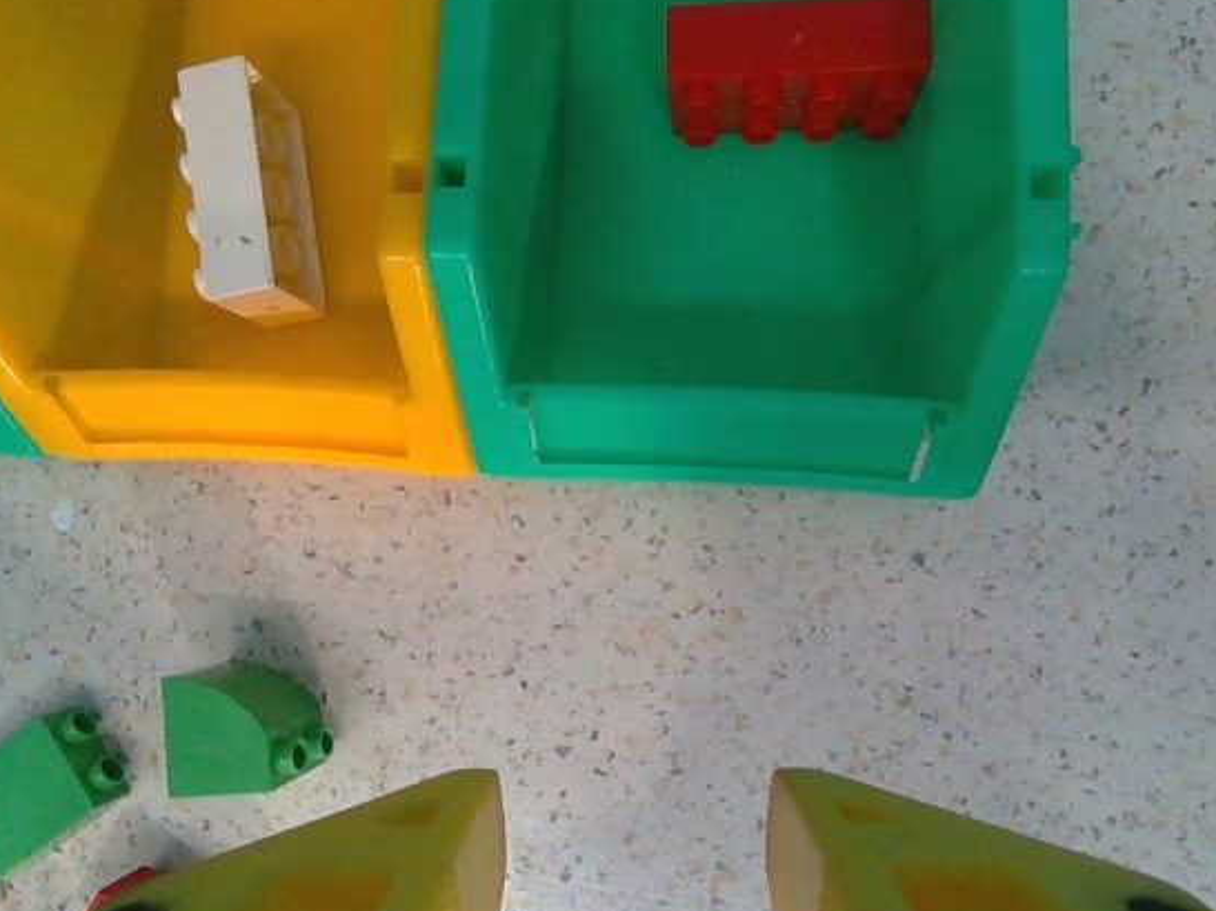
Q1. Look at the white lego located at <245, 158>: is the red lego located at <828, 65> to its left or its right in the photo?
[A] left
[B] right
A1. B

Q2. With respect to the image's vertical axis, is the orange-yellow plastic bin located at <52, 254> displaced down or up from the red lego located at <828, 65>?
[A] down
[B] up
A2. A

Q3. Does the orange-yellow plastic bin located at <52, 254> have to shift right or left so it's in the horizontal middle of the photo?
[A] left
[B] right
A3. B

Q4. If the gripper fingers can only open to 2 cm, is the white lego located at <245, 158> too wide to fit between them?
[A] No
[B] Yes
A4. B

Q5. Is the red lego located at <828, 65> wider than what fits between fingers that open to 7 cm?
[A] Yes
[B] No
A5. B

